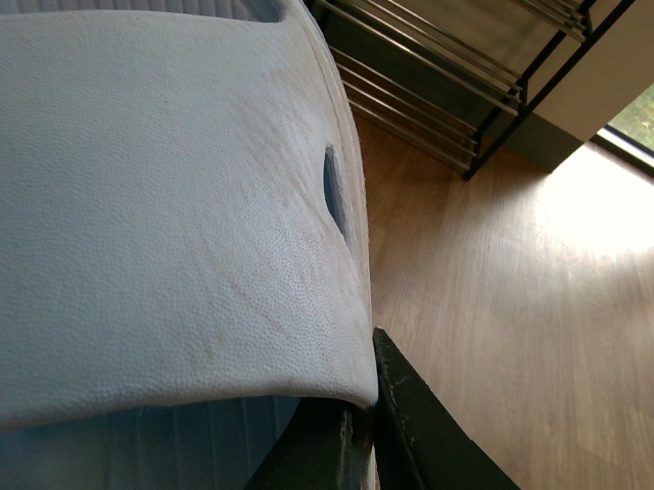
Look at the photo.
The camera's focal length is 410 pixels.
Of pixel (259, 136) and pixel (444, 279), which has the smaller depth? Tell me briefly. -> That would be pixel (259, 136).
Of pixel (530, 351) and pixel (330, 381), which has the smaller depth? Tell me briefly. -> That would be pixel (330, 381).
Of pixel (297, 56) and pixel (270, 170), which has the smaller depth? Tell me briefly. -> That would be pixel (270, 170).
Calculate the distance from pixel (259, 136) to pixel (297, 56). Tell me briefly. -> Around 3.3 centimetres, point to point.
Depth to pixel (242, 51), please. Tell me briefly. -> 8.3 centimetres or so.
